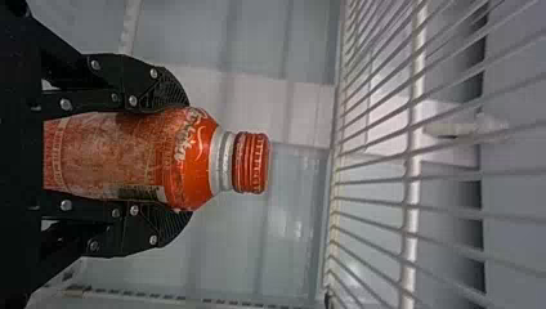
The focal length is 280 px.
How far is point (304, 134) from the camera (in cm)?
35.3
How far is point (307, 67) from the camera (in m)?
0.38
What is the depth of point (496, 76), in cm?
35.3
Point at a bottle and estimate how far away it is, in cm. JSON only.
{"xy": [164, 157], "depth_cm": 13.9}
